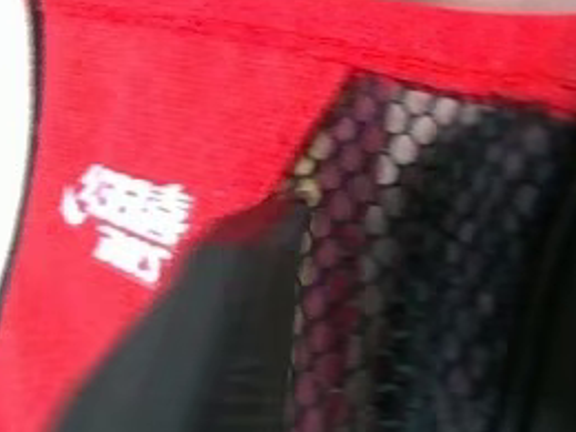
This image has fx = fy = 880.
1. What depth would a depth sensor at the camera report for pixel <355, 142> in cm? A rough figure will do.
11
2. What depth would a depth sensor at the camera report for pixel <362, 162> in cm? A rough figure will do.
11
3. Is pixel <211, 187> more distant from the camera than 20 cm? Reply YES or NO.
NO
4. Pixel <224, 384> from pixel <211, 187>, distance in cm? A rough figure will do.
6
